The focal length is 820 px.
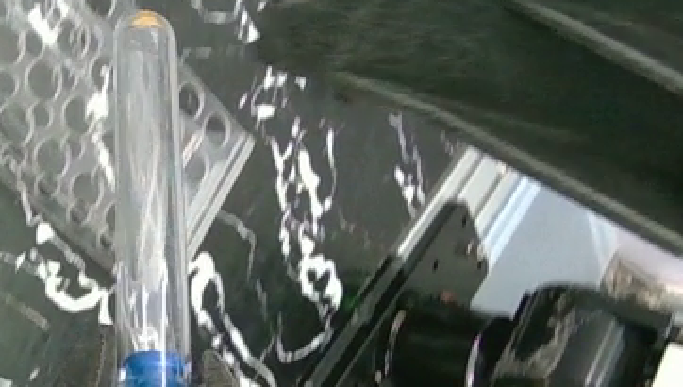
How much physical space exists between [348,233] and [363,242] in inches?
0.63

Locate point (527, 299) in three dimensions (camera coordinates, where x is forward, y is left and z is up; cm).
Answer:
(46.5, -9.7, -5.8)

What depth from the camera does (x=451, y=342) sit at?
0.475 m

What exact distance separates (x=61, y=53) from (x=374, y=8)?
0.218 meters

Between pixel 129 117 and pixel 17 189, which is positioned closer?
pixel 129 117

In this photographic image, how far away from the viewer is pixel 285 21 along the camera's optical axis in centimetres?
12.1

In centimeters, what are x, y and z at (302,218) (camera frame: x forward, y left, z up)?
(43.8, 2.2, -1.3)

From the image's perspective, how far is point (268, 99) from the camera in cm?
40.9

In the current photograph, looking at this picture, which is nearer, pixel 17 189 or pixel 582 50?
pixel 582 50

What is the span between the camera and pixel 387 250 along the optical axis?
506 mm

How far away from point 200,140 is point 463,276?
27.2 cm

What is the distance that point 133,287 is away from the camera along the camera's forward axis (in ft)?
0.440

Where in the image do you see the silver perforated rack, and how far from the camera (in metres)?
(44,74), 0.299 metres

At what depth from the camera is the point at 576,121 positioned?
13.8 cm

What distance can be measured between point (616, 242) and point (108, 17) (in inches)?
22.40

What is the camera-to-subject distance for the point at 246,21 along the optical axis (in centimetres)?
39.2

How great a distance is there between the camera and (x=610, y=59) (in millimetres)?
129

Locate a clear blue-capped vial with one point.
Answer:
[146,168]

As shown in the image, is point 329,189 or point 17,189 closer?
point 17,189
